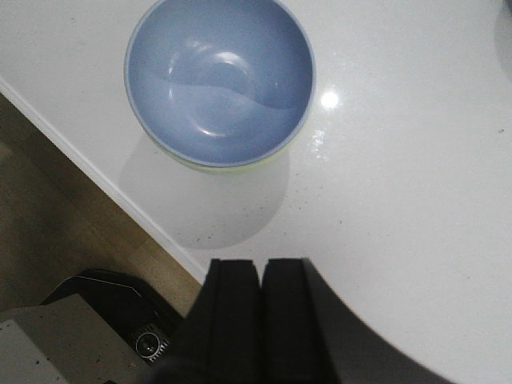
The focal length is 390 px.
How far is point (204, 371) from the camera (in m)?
0.072
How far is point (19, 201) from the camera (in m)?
1.040
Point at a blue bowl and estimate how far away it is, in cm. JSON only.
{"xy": [219, 70], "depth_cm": 33.7}
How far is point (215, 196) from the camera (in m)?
0.327
